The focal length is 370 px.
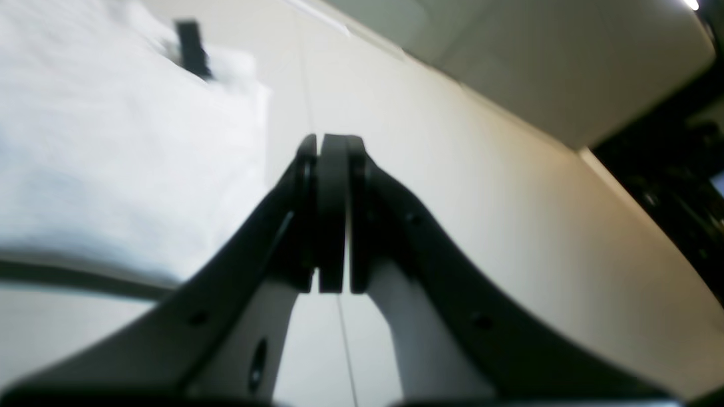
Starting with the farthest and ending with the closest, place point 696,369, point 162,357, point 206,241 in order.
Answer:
1. point 696,369
2. point 206,241
3. point 162,357

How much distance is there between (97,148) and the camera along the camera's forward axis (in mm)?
210

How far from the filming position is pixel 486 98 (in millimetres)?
963

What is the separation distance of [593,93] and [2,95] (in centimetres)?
113.6

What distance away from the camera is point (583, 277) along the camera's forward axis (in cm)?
60.5

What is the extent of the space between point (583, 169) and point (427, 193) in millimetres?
899

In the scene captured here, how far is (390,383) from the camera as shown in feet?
0.863

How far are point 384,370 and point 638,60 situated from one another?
39.44 inches

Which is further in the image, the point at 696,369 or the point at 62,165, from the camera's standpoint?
the point at 696,369

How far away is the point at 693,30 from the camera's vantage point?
32.63 inches

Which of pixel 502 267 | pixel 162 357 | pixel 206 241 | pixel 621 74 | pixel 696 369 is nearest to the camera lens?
pixel 162 357

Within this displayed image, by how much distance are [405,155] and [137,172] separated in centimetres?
34.2

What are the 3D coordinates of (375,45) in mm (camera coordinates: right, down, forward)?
(26, -314, 716)

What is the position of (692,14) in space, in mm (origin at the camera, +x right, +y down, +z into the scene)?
(702, -404, 795)

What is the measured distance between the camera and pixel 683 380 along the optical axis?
58.9cm

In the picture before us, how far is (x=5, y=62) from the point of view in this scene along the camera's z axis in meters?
0.210

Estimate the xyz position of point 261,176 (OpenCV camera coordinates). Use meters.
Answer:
(-0.086, -0.023, 0.303)

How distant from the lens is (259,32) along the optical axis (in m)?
0.467

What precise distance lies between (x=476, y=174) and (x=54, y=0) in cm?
55.3

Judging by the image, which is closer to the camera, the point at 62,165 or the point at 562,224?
the point at 62,165

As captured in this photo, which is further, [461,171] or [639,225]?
[639,225]

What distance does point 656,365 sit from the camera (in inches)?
22.17

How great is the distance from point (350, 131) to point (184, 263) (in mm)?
279
